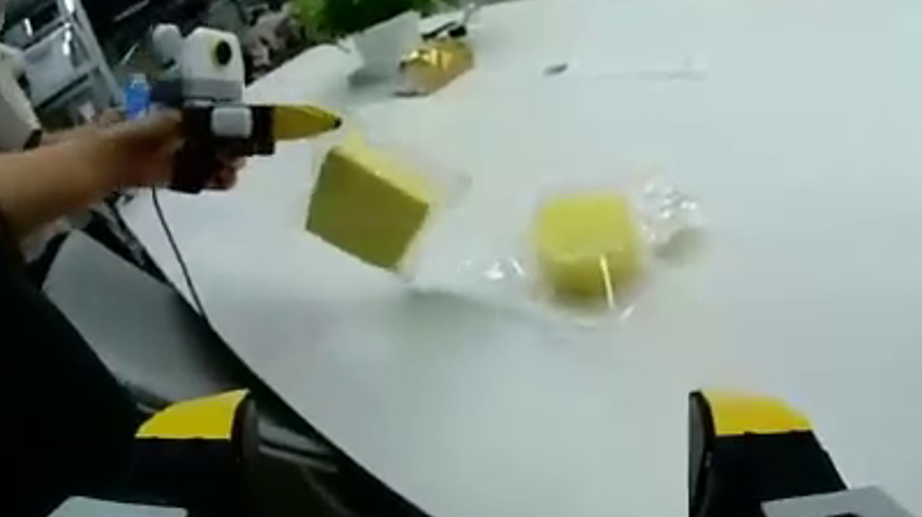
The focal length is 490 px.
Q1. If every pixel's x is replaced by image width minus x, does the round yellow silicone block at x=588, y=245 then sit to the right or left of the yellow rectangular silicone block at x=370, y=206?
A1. Left.

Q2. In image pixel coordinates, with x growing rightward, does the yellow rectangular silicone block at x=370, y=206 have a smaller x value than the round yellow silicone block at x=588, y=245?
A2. Yes.

